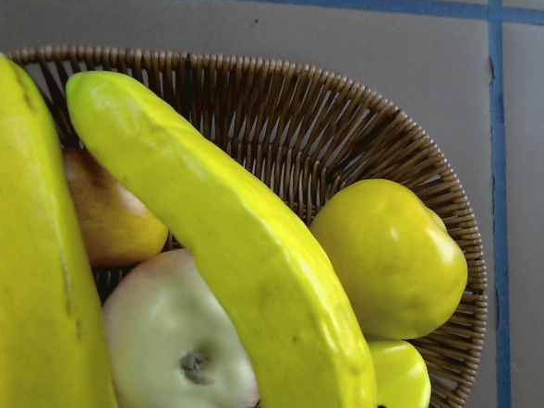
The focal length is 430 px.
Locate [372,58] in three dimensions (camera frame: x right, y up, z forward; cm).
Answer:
(6.2, 8.9, 26.0)

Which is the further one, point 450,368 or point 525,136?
point 525,136

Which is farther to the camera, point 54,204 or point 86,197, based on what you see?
point 86,197

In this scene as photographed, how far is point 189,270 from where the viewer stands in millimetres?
172

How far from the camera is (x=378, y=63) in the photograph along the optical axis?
0.261 metres

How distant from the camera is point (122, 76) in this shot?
137 millimetres

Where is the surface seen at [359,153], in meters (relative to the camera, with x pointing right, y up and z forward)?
(0.048, 0.028, 0.235)

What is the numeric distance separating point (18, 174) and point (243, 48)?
15.1 cm

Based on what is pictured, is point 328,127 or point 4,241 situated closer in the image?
point 4,241

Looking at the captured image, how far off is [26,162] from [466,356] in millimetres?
221

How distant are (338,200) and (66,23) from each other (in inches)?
6.81

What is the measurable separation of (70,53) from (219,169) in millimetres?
112

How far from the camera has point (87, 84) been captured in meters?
0.133

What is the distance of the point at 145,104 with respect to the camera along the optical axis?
0.418 feet

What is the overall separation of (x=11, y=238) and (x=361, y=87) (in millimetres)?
162

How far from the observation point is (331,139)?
23.6cm

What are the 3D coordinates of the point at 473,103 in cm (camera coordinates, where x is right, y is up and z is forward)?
(12.9, 6.4, 27.3)

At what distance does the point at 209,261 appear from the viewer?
0.122 metres

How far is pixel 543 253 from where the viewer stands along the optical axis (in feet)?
0.919

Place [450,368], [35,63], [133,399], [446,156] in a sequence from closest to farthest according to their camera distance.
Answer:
[133,399]
[35,63]
[450,368]
[446,156]

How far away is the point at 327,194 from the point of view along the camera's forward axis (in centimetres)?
24.7

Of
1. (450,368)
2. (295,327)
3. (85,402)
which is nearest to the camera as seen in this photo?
(295,327)

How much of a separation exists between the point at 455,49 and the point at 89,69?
0.218 m
